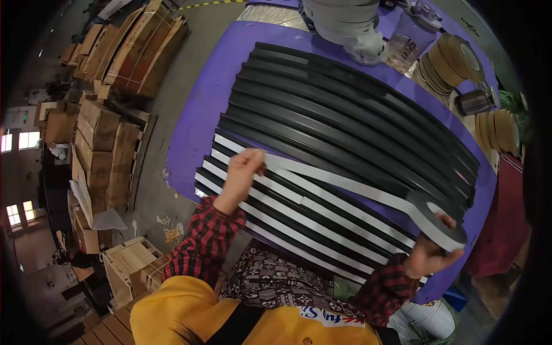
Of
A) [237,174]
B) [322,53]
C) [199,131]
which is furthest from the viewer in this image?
[199,131]

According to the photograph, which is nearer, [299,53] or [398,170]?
[398,170]

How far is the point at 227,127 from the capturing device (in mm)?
442

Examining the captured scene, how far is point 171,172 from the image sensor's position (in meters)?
0.503

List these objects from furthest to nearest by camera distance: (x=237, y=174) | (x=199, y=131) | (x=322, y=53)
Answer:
(x=199, y=131), (x=322, y=53), (x=237, y=174)

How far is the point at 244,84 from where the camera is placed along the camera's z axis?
419 millimetres

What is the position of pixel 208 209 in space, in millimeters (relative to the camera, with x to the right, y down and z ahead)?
(-108, 50, 310)

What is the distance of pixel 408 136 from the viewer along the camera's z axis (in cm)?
31.7

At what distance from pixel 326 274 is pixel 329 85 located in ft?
1.858

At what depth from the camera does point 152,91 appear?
134.0 cm

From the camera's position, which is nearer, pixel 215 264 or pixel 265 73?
pixel 215 264

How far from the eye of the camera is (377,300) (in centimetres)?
22.3

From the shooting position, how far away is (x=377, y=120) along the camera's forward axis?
0.334 metres

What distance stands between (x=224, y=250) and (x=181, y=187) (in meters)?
0.265

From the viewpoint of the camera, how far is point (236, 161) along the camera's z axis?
0.312 meters

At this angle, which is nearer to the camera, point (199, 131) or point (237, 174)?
point (237, 174)

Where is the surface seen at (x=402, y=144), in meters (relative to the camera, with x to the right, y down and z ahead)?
(0.322, -0.090, 0.322)

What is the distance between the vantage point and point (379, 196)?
0.248 m

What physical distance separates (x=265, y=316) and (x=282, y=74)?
19.42 inches

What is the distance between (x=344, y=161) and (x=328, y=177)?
11.9cm

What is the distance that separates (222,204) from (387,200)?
289 millimetres

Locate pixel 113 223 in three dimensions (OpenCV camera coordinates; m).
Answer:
(-1.660, 0.449, 1.341)

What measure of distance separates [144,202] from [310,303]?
6.156ft
